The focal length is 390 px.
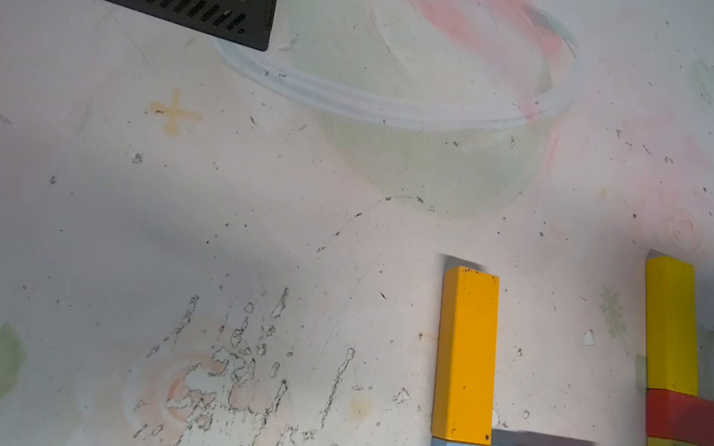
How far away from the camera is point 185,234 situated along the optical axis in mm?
190

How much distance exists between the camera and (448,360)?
0.205 metres

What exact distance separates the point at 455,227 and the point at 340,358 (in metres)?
0.104

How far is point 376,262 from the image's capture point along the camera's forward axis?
0.220 m

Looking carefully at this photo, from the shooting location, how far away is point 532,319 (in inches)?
9.71

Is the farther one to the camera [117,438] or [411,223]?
[411,223]

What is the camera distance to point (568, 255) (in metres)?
0.271

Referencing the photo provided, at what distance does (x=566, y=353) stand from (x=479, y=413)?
8.8 cm

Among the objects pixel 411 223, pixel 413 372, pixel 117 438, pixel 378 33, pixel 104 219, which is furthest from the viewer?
pixel 378 33

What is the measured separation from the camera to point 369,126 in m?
0.243

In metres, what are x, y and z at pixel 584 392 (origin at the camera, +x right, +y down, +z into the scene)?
(0.149, 0.105, 0.246)

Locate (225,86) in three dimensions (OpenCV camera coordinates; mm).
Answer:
(-70, -66, 218)

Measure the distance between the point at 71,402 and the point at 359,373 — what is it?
0.132 meters

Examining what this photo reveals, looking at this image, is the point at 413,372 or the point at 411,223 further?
the point at 411,223

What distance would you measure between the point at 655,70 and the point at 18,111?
1.464 feet

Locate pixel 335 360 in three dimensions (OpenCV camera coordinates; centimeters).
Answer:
(-1.1, 6.8, 19.7)

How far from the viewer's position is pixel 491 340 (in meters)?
0.214

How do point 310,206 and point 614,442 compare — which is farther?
point 614,442

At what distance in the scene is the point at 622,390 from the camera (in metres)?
0.258

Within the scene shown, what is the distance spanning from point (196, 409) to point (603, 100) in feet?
1.148

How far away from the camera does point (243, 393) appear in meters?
0.178

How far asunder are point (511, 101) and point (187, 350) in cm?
25.6

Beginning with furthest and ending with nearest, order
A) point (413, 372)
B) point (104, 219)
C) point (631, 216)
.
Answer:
1. point (631, 216)
2. point (413, 372)
3. point (104, 219)
